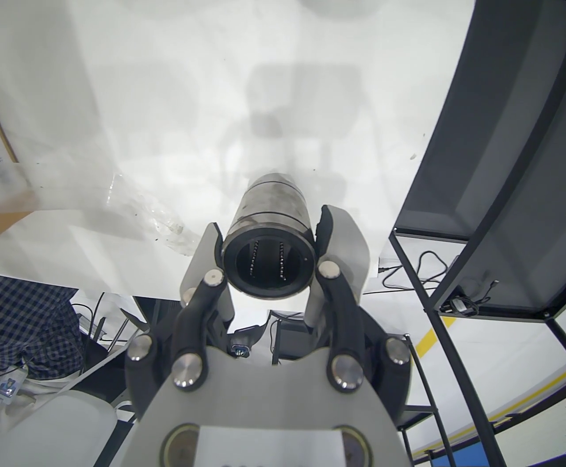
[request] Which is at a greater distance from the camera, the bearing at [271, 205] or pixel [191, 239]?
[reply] Pixel [191, 239] is further.
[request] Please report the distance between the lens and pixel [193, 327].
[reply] The camera is 0.070 m from pixel [193, 327].
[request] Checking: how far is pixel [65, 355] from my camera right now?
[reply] 0.664 m.
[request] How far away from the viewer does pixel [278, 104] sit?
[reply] It's roughly 0.137 m from the lens.
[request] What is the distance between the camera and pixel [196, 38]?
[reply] Estimated at 0.120 m.
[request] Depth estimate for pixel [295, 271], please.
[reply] Looks like 0.108 m.
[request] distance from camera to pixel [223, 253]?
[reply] It's roughly 0.102 m from the lens.
